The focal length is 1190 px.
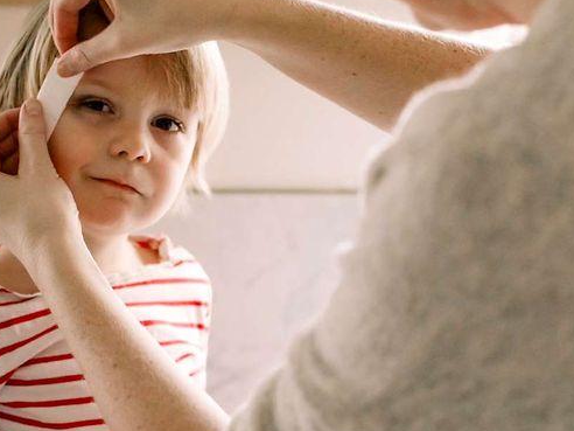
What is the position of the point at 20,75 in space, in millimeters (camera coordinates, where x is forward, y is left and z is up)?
(1110, 248, 130)

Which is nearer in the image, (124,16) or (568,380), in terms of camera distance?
(568,380)

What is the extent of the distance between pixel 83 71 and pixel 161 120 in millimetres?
164

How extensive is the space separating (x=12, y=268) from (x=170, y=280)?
164 millimetres

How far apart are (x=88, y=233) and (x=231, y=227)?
21.1 inches

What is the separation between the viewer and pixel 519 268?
48cm

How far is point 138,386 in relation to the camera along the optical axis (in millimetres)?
667

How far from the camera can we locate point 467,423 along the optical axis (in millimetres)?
498

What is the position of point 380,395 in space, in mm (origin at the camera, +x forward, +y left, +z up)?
(499, -40, -76)

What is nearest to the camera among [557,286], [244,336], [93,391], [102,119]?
[557,286]

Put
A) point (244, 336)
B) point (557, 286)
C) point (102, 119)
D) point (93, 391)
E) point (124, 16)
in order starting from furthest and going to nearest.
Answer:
1. point (244, 336)
2. point (102, 119)
3. point (124, 16)
4. point (93, 391)
5. point (557, 286)

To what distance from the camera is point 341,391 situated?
1.68 feet

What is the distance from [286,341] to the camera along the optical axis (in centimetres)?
161

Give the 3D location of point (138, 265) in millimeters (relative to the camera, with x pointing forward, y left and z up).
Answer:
(1167, 147, -50)

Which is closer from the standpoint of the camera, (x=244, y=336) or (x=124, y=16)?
(x=124, y=16)

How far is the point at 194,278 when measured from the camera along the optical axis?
3.92 feet

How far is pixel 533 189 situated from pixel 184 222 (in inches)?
44.5

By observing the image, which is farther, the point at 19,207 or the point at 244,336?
the point at 244,336

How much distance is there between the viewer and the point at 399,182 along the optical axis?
19.8 inches

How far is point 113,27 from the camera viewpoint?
848mm

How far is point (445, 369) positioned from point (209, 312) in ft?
2.42

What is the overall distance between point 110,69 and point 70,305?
14.0 inches

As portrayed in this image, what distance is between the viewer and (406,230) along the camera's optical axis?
0.49m
